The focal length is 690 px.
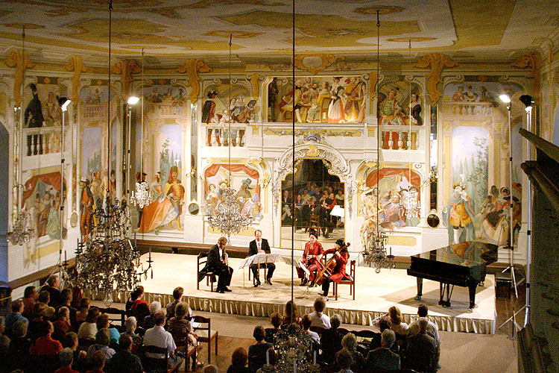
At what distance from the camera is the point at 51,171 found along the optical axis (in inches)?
575

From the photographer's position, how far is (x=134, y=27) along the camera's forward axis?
11594mm

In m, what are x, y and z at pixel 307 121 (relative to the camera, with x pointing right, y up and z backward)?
(0.68, 1.59, -16.84)

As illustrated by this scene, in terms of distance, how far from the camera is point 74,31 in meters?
11.9

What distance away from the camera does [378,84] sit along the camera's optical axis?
1606 centimetres

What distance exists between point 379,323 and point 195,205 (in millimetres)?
8600

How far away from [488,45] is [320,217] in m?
5.66

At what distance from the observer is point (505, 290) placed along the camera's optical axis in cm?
1470

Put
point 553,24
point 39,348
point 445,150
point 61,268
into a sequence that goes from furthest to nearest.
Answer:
point 445,150, point 61,268, point 553,24, point 39,348

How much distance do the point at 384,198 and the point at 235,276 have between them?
4.01m

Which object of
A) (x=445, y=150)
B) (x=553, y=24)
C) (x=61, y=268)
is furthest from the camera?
(x=445, y=150)

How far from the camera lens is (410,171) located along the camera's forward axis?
16.0 m

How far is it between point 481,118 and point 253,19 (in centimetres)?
702

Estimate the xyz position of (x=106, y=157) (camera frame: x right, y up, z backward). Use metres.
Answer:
(-4.20, 0.71, -16.75)

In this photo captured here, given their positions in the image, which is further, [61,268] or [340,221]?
[340,221]

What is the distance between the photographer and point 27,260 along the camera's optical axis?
13.8 meters

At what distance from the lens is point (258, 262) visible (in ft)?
43.9

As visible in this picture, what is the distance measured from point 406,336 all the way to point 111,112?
10297 millimetres

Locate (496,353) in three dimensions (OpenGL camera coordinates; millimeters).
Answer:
(3436, -2634, -10938)

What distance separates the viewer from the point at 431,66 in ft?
51.5

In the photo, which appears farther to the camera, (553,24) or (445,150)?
(445,150)

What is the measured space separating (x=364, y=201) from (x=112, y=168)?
20.4 ft
